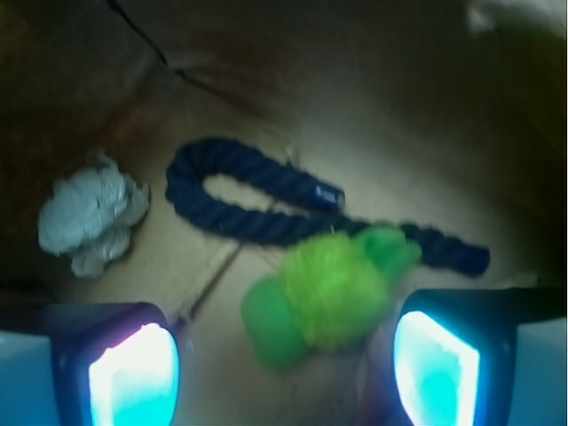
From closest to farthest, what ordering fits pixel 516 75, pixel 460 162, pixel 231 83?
pixel 516 75, pixel 460 162, pixel 231 83

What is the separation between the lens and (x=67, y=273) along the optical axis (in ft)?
0.59

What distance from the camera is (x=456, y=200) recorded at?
5.36 inches

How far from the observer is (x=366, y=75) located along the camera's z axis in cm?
13.0

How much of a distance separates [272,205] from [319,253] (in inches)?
2.08

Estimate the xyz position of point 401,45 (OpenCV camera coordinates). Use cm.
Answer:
(5.3, -6.8, 11.2)

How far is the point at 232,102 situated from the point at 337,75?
0.07m

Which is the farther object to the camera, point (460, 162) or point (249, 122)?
point (249, 122)

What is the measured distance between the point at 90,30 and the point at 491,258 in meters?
0.21

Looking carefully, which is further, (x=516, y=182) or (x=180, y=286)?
(x=180, y=286)

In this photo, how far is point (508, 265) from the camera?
0.13 meters

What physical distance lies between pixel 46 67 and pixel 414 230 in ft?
0.62

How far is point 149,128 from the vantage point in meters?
0.19

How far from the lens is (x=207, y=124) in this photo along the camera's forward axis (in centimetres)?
18.2

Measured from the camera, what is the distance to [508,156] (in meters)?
0.12

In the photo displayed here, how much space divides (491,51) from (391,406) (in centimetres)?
14.8

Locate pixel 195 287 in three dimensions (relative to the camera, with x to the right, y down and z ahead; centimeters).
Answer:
(-3.8, 3.7, 15.1)

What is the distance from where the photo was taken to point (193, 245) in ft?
0.55

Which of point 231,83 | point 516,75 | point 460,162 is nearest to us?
point 516,75

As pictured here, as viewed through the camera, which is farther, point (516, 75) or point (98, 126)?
point (98, 126)

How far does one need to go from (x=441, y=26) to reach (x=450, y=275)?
0.10 metres

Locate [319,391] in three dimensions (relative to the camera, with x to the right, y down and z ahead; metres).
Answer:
(0.024, 0.084, 0.137)

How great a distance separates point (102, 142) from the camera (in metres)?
0.18
